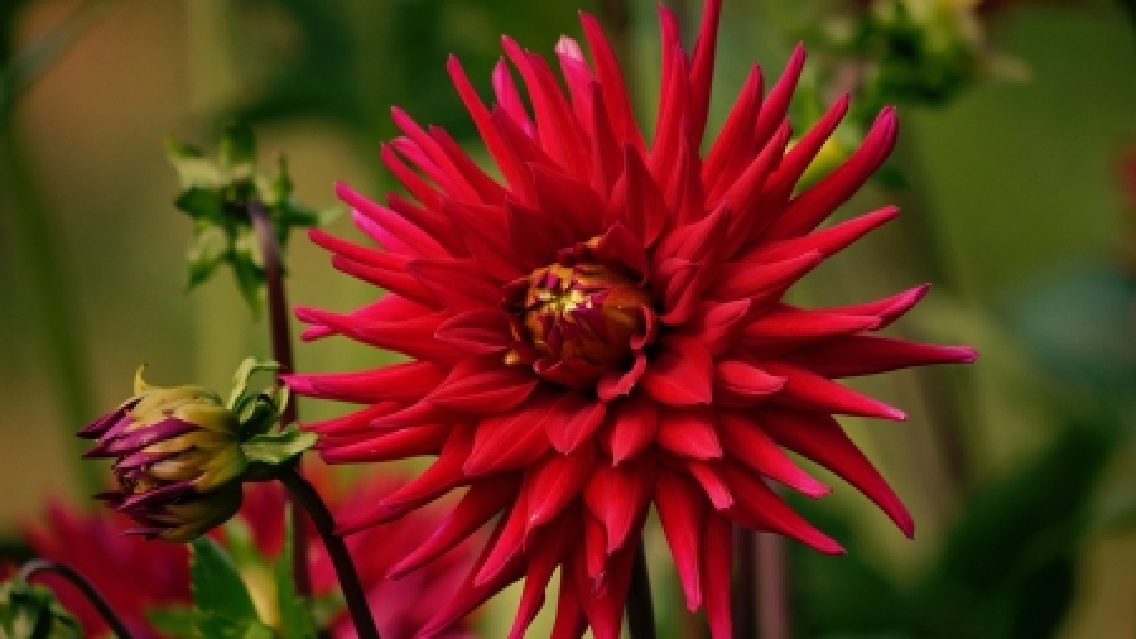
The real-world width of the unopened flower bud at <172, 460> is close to 28 millimetres.
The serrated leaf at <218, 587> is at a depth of 436 millimetres.
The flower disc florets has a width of 25 millimetres.
